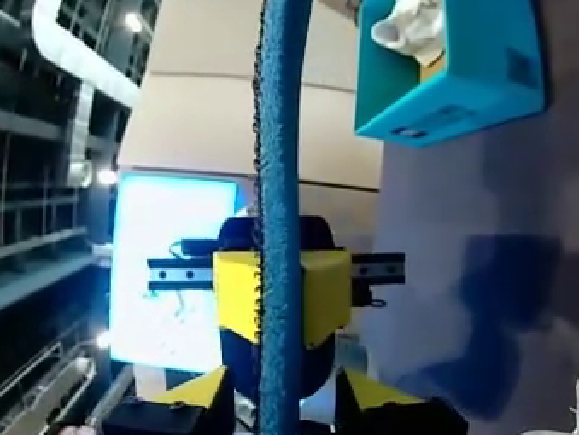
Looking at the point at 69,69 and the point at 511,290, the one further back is the point at 69,69.
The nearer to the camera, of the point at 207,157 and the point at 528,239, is the point at 528,239.
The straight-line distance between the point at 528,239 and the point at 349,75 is 2.02m.
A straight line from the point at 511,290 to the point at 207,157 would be 1.76m long.
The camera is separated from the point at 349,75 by 2.14m.
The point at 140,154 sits 1.87m from the camera.
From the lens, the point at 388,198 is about 0.85m away.
